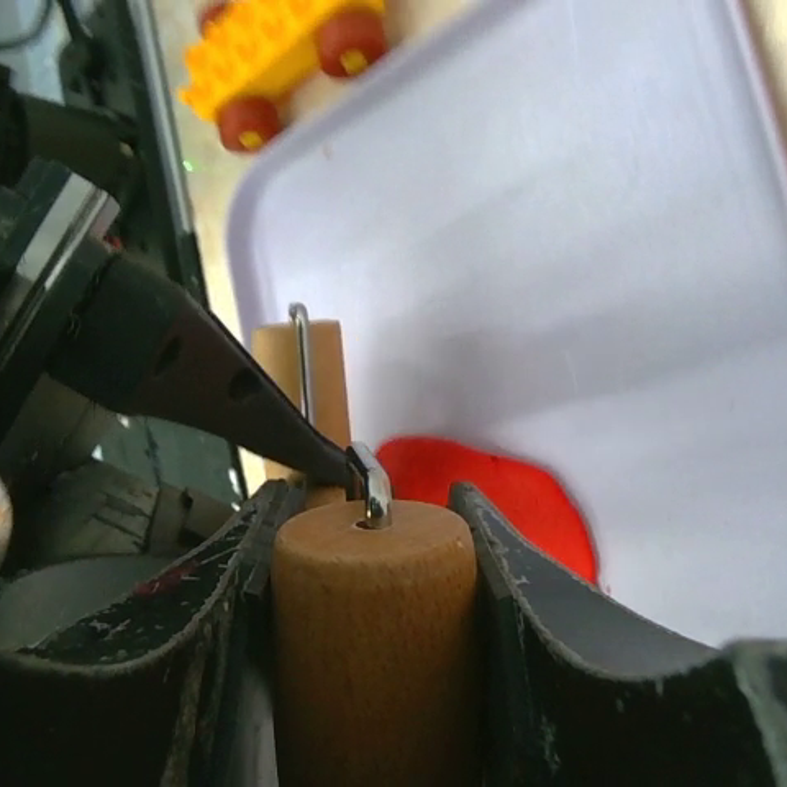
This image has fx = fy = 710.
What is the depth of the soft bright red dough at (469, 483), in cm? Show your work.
Physical size ≈ 8.3 cm
Endpoints: (383, 446), (589, 536)
Apparent size = √((589 - 383)² + (536 - 446)²) = 225 px
Depth = focal length × physical size / apparent size = 710 × 8.3 / 225 = 26.2 cm
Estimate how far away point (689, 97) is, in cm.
20.3
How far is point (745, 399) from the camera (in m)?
0.197
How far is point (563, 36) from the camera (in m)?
0.227
